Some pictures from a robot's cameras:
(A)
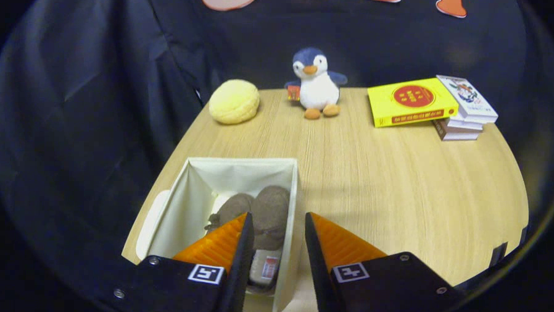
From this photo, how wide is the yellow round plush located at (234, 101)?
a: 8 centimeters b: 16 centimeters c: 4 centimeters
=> b
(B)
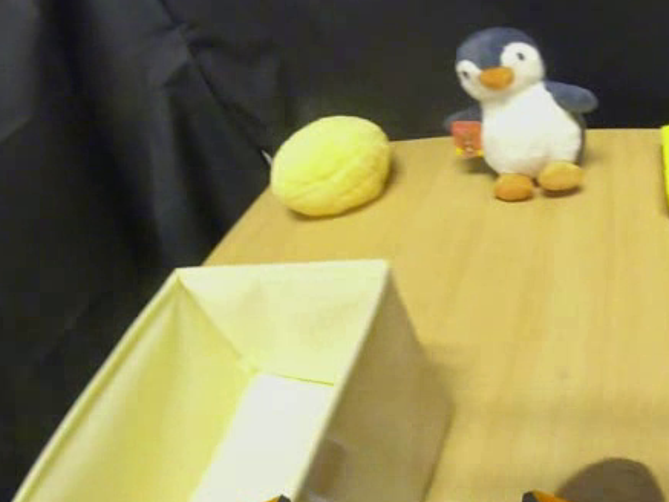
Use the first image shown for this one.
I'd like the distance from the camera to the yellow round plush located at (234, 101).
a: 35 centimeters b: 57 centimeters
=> b
